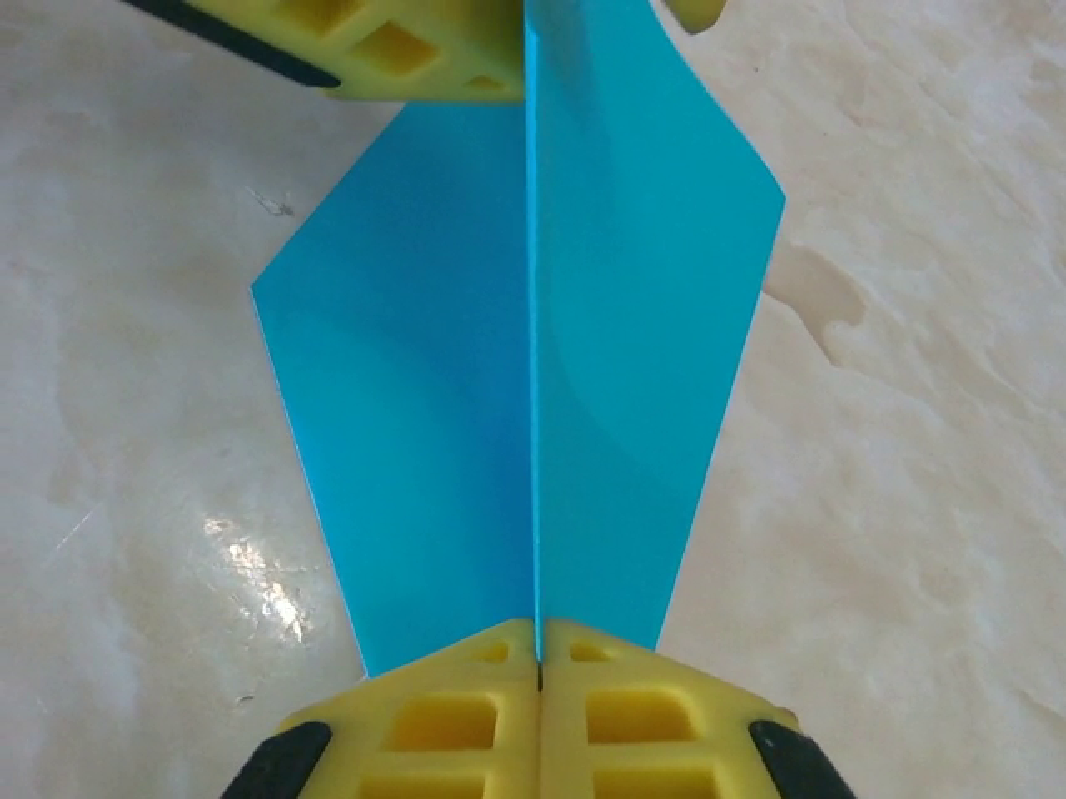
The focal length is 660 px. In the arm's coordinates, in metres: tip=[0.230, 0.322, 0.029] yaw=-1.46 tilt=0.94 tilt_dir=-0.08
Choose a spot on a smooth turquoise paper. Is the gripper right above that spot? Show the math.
Smooth turquoise paper: pixel (505, 320)
Spot straight below the gripper: (505, 666)
Offset right in the picture: about -0.003 m
Offset up in the picture: about 0.068 m
Picture right, in the arm's axes = (cos(yaw), sin(yaw)) = (cos(-1.46), sin(-1.46)) = (0.111, -0.994)
Picture up, in the arm's axes = (-sin(yaw), cos(yaw)) = (0.994, 0.111)
Move = offset right * picture right + offset up * picture up = -0.003 * (0.111, -0.994) + 0.068 * (0.994, 0.111) = (0.067, 0.011) m
Target = tip + move = (0.230, 0.322) + (0.067, 0.011) = (0.297, 0.333) m
Distance to move = sqrt(0.067^2 + 0.011^2) = 0.068 m
Lined up (within 0.02 m)? 0.068 >= 0.02, so no
